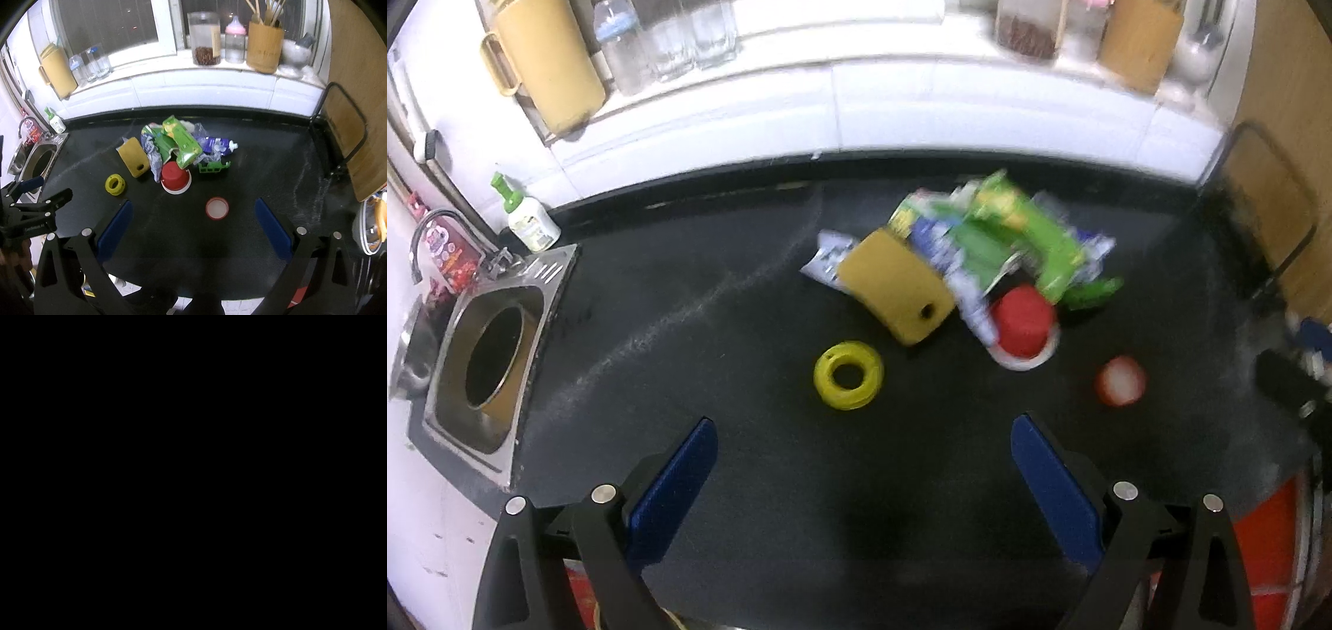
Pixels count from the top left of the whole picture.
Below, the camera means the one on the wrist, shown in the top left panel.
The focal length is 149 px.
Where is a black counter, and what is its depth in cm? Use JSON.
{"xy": [266, 169], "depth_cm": 36.0}
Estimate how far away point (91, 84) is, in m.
0.42
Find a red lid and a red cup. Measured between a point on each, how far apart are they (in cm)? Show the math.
Red lid: at (217, 207), depth ≈ 31.1 cm
Red cup: at (176, 177), depth ≈ 32.3 cm
Difference in the image plane ≈ 11.3 cm
Depth difference = 32.3 - 31.1 = 1.2 cm
Distance = √(difference in the image plane² + depth difference²) = √(11.3² + 1.2²) = 11.4 cm
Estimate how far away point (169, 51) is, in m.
0.39
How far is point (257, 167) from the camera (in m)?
0.36
